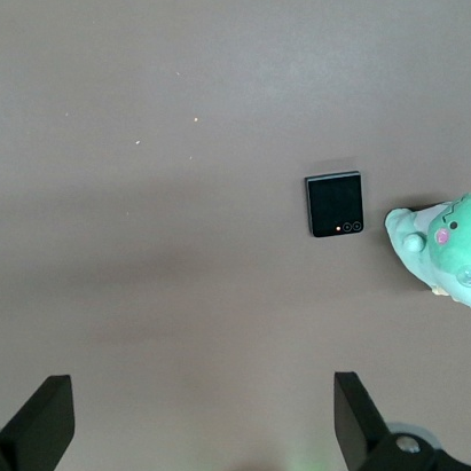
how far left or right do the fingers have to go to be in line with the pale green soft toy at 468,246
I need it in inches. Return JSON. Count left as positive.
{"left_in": -9.9}
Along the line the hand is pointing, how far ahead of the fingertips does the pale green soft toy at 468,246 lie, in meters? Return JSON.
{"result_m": 0.282}
